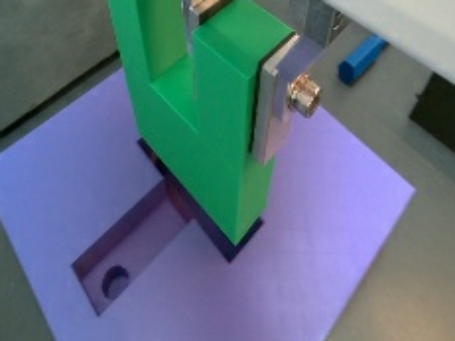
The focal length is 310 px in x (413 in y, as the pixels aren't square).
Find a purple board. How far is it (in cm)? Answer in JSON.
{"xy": [197, 340], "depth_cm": 17.7}
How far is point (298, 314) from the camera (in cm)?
18.4
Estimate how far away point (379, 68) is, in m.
0.366
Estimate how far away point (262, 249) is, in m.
0.203
